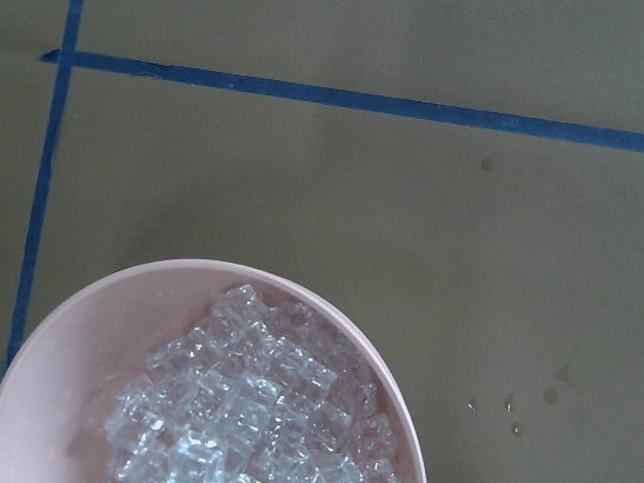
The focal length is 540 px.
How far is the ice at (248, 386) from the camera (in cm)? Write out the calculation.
Physical span ≈ 13.8 cm
Opposite edges: (126, 386), (376, 386)
Apparent span = 376 - 126 = 250 px
Distance = focal length · physical span / apparent span = 540 · 13.8 / 250 = 29.8 cm
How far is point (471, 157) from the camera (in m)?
0.31
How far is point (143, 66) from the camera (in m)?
0.34
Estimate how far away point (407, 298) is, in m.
0.32
